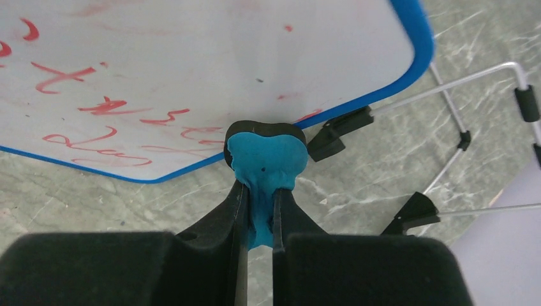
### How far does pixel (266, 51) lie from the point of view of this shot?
Pixel (266, 51) sits about 9.7 cm away.

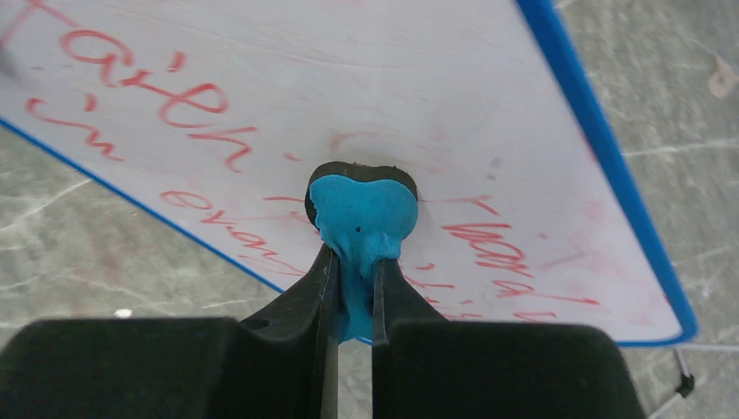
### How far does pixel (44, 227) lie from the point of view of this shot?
Pixel (44, 227) sits about 24.0 cm away.

